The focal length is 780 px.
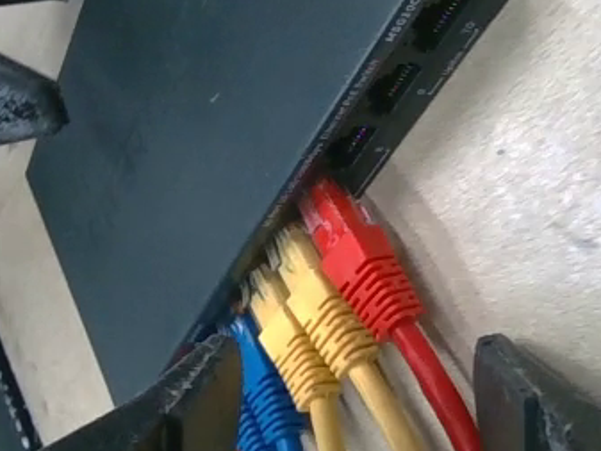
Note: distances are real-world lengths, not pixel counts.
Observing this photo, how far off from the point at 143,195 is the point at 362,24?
8.7 centimetres

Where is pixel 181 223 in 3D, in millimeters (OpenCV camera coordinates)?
(-28, 0, 189)

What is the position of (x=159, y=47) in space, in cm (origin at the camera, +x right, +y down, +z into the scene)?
(-3.3, -4.3, 19.3)

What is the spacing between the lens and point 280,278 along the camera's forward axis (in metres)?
0.17

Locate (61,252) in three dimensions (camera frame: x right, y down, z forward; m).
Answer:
(-0.073, 0.009, 0.246)

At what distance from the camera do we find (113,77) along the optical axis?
0.21 m

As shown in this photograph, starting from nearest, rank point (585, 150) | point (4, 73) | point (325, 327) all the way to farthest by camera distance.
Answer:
point (585, 150) → point (325, 327) → point (4, 73)

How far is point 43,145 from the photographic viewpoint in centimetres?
25.3

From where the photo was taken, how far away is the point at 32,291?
0.34m

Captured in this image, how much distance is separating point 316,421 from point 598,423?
0.252 feet

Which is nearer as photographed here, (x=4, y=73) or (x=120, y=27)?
(x=4, y=73)

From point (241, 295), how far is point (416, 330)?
0.156 ft

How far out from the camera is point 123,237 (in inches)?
8.39

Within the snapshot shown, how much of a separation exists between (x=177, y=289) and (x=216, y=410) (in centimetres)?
7.5

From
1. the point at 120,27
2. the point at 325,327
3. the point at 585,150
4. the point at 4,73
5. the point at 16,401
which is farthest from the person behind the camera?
the point at 16,401

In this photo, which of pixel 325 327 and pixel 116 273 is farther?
pixel 116 273

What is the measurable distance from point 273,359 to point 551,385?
0.247ft

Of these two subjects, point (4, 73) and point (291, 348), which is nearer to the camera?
point (291, 348)

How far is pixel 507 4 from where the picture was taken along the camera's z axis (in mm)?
143

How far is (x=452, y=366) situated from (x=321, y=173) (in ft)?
0.16

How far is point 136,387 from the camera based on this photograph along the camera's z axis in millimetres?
213

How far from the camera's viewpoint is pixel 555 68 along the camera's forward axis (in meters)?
0.14

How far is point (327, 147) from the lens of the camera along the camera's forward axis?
0.506ft
